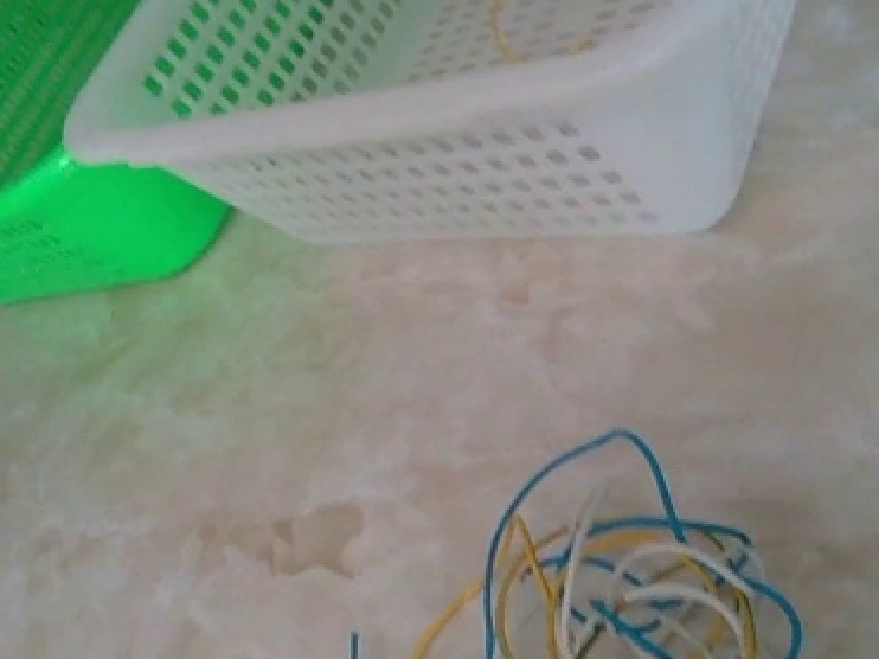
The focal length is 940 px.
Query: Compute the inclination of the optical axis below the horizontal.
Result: around 42 degrees
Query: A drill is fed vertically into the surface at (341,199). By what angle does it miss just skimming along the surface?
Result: around 16 degrees
